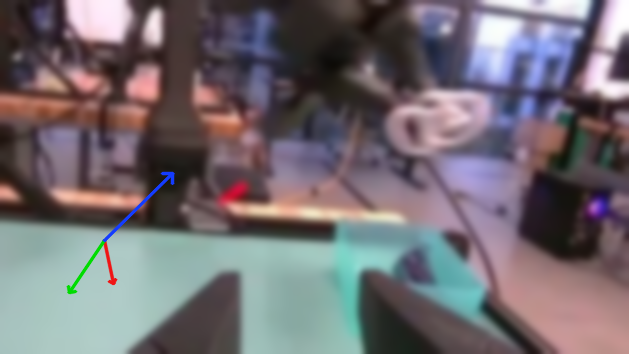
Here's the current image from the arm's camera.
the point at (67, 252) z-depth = 553 mm
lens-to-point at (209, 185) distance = 703 mm
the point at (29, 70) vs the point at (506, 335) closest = the point at (506, 335)
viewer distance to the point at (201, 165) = 659 mm
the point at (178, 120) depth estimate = 638 mm
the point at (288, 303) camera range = 537 mm
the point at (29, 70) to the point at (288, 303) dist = 1639 mm
